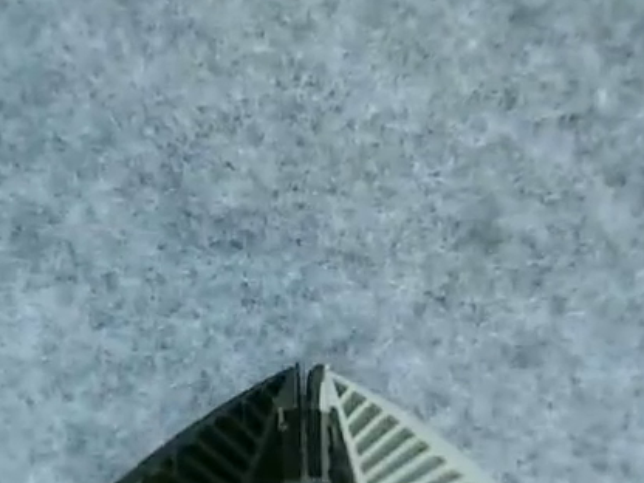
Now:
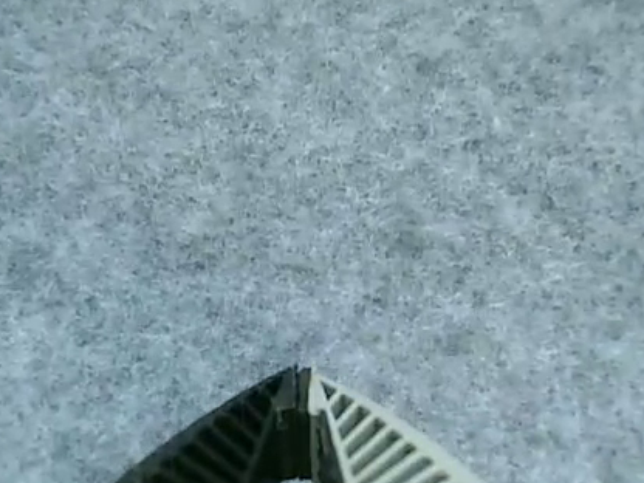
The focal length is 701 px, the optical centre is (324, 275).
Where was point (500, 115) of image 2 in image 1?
[606, 86]
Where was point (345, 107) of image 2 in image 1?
[420, 62]
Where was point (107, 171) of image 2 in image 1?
[129, 122]
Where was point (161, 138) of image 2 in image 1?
[194, 86]
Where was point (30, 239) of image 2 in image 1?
[37, 199]
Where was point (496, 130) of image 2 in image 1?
[598, 105]
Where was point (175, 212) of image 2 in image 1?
[209, 179]
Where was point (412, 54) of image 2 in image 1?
[506, 0]
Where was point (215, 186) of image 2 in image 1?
[258, 150]
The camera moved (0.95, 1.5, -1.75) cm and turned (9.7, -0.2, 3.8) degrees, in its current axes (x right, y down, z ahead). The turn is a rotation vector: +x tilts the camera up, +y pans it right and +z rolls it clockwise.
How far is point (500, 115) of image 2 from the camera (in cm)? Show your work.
In image 1: (606, 86)
Lens distortion: small
Corrected for the turn = (606, 86) rotated by (-9.7, 0.2, -3.8) degrees = (591, 191)
Disparity in x = 591 - 500 = 91 px
Pixels from centre = 591 - 324 = 267 px
Depth = (focal length * move right - pixels from centre * move ahead) / disparity = (701 * 0.95 - 267 * (-1.75)) / 91 = (665.95 - (-467.25)) / 91 = 1133.2 / 91 = 12.5 cm
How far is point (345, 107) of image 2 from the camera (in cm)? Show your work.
In image 1: (420, 62)
Lens distortion: small
Corrected for the turn = (420, 62) rotated by (-9.7, 0.2, -3.8) degrees = (409, 181)
Disparity in y = 181 - 107 = 74 px
Pixels from centre = 181 - 275 = -94 px
Depth = (focal length * move down - pixels from centre * move ahead) / disparity = (701 * 1.5 - (-94) * (-1.75)) / 74 = (1051.5 - 164.5) / 74 = 887 / 74 = 12.0 cm
